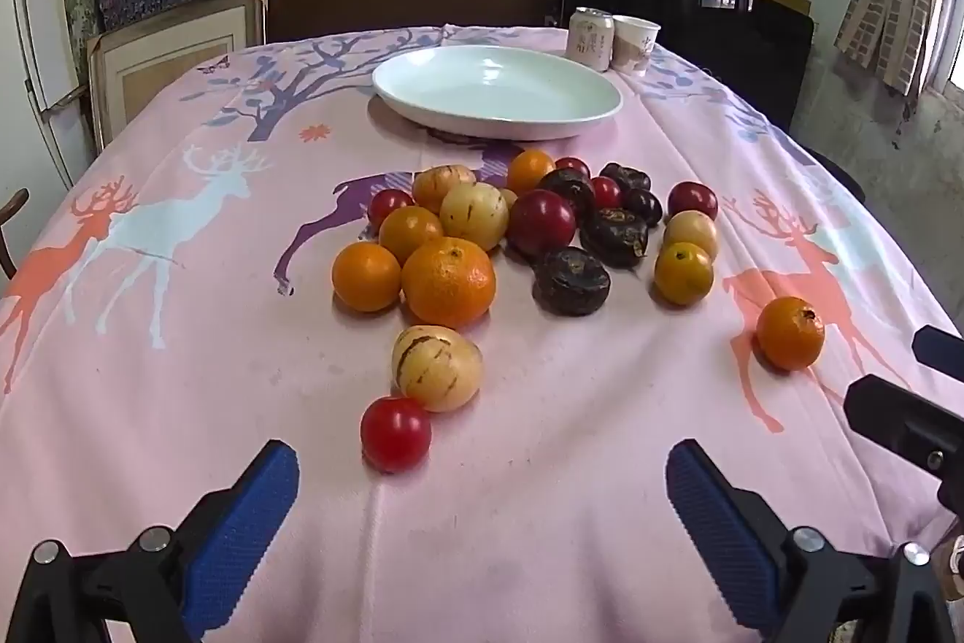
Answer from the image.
**Give me the depth of the pale striped melon.**
178 mm

**Does the small red fruit or the empty white plate sit farther from the camera?**
the empty white plate

**Would you mind estimating how wide the small red fruit is?**
28 mm

**Compute the depth of the table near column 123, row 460 in camera coordinates.**
159 mm

